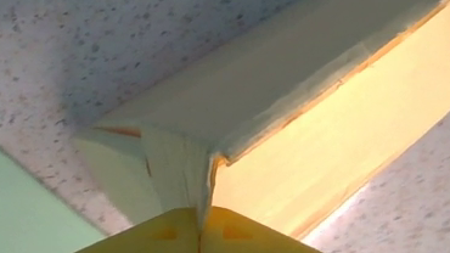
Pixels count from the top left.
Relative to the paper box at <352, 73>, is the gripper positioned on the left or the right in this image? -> left
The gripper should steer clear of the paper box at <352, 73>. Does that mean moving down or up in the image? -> down
